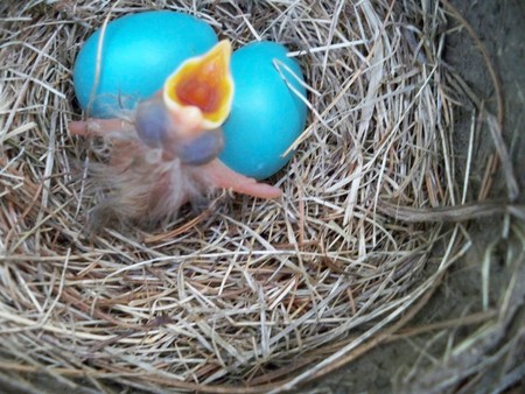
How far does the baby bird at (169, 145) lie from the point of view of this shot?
19.3 cm

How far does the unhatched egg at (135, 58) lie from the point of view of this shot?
20.3 cm

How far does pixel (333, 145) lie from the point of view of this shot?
22.3 cm

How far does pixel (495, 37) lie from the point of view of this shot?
20.1 cm

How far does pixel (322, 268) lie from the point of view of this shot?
21.6 cm

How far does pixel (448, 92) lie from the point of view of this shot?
21.5 cm

